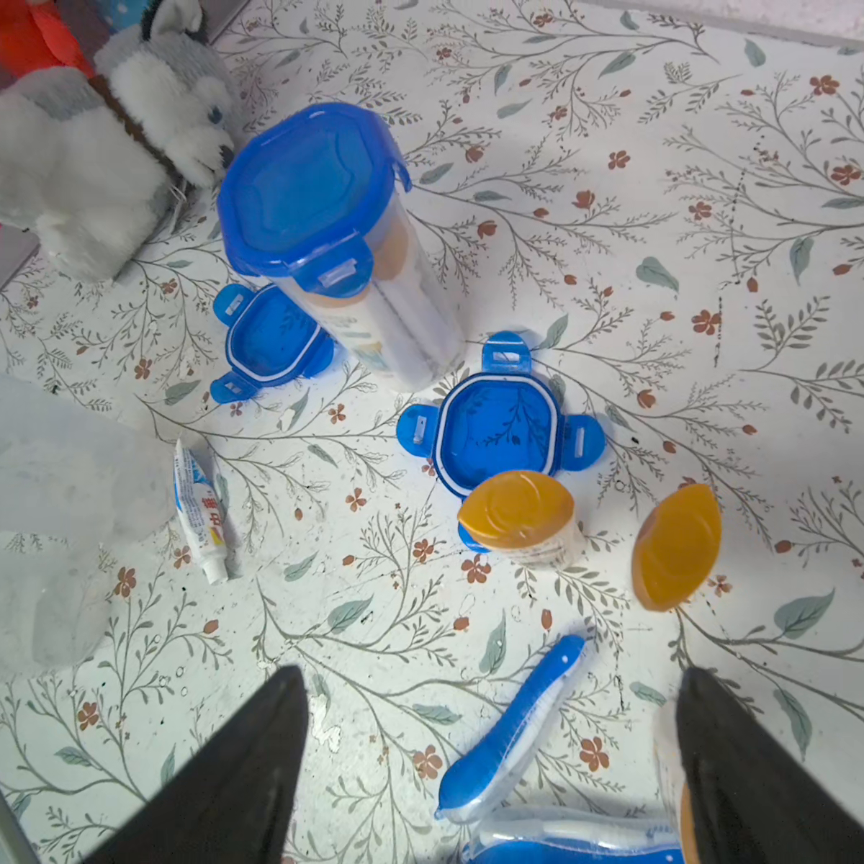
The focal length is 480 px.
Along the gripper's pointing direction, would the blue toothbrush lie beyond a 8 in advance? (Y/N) N.
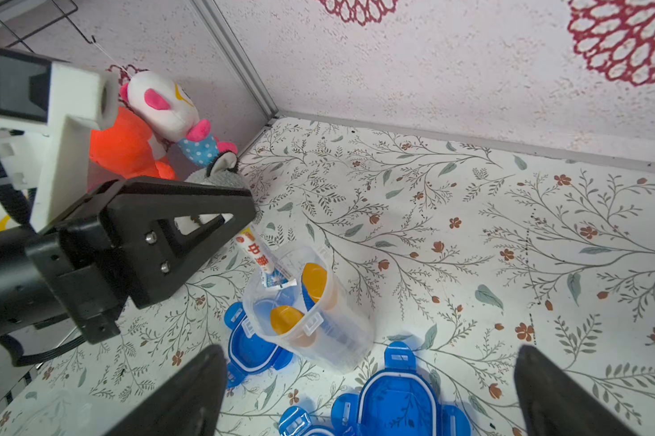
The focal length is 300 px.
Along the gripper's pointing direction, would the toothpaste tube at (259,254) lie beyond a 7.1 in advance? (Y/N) N.
